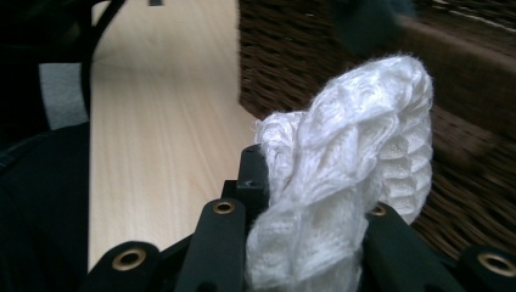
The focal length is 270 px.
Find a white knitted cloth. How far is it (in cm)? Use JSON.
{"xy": [346, 149], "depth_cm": 6.3}
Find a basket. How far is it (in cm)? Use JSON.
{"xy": [459, 38], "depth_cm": 10.2}
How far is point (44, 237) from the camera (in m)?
0.216
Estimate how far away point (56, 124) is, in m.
1.078
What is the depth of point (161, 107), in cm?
24.8
